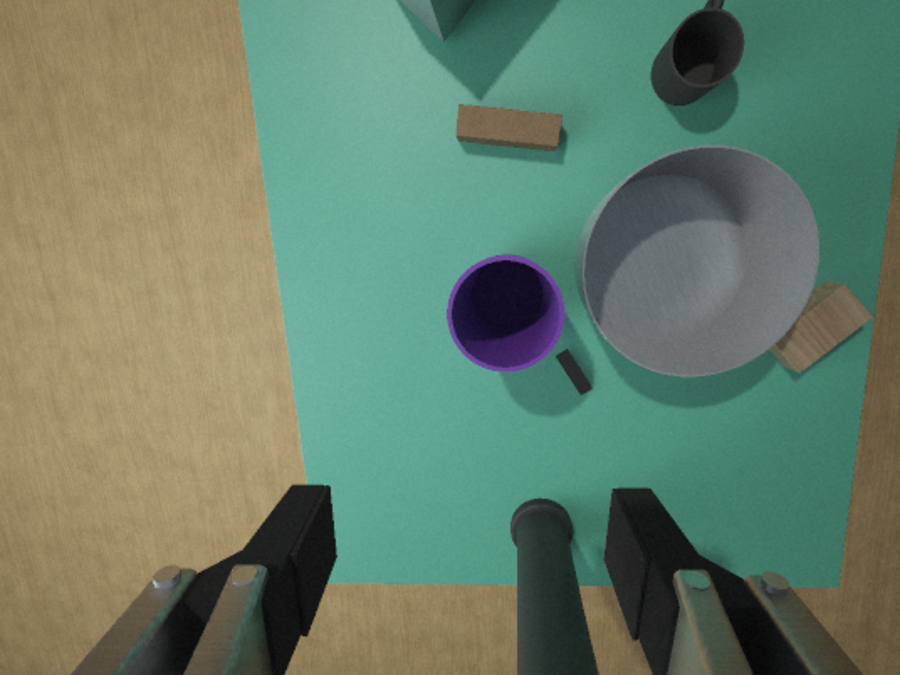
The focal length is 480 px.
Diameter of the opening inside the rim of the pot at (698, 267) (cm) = 23
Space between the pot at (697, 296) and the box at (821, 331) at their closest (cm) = 5
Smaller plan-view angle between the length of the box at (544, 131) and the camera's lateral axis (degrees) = 6
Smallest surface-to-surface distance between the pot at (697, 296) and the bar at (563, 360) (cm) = 5
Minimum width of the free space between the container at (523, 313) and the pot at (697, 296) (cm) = 3
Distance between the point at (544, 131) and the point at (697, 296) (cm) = 28
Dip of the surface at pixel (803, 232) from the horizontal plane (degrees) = 89
